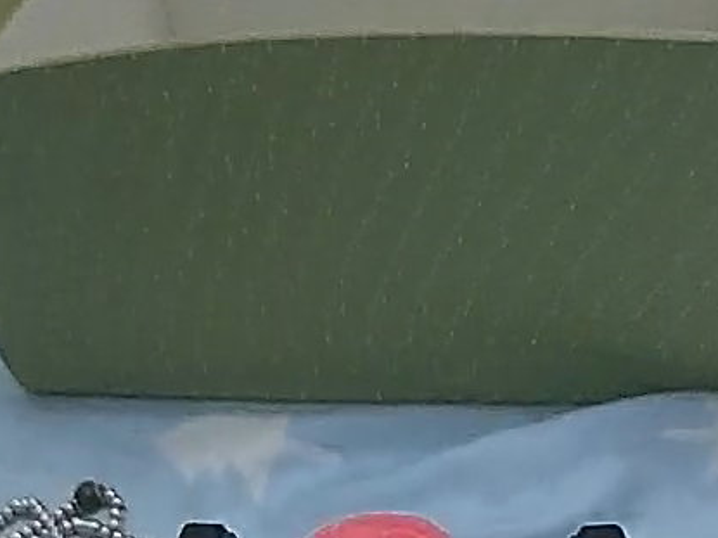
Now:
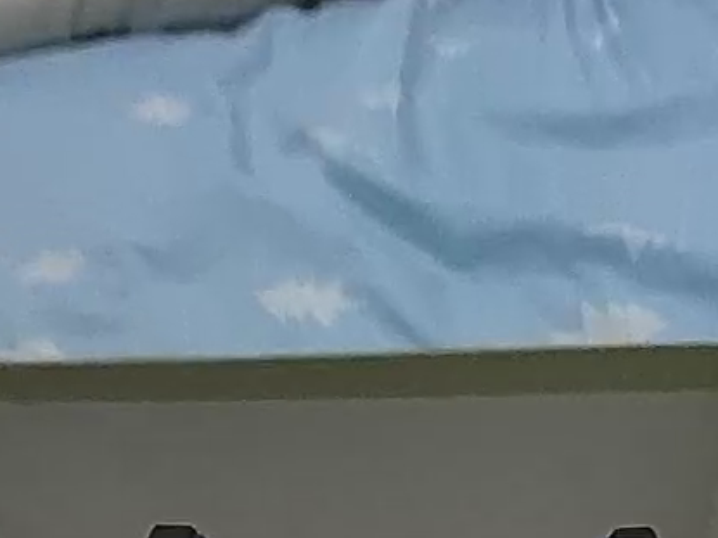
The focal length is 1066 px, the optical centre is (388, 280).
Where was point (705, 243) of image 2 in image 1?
out of view
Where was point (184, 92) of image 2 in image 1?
out of view
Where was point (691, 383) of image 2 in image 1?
out of view
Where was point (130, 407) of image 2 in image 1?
out of view
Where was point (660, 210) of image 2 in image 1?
out of view
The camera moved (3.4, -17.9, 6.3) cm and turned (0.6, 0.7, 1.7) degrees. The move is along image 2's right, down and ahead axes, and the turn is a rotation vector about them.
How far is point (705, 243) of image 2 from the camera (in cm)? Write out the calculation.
In image 1: out of view, so can't triangulate
Estimated depth ~ 41.0 cm
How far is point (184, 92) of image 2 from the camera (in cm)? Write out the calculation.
In image 1: out of view, so can't triangulate
Estimated depth ~ 58.3 cm
